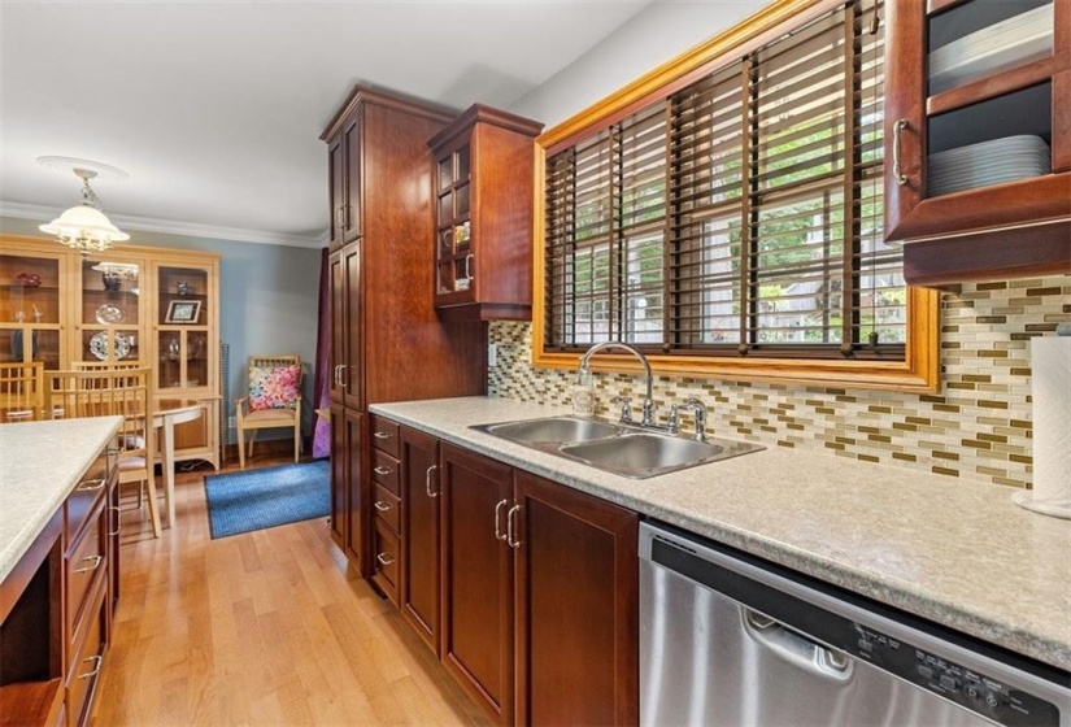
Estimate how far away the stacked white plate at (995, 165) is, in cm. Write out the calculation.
Endpoints: (926, 174), (1050, 151)
Real size ≈ 20.9 cm
Size in the image = sqrt((1050 - 926)^2 + (174 - 151)^2) = 126 px
Focal length ≈ 490 px
Depth = focal length * real size / size in the image = 490 * 20.9 / 126 = 81.3 cm
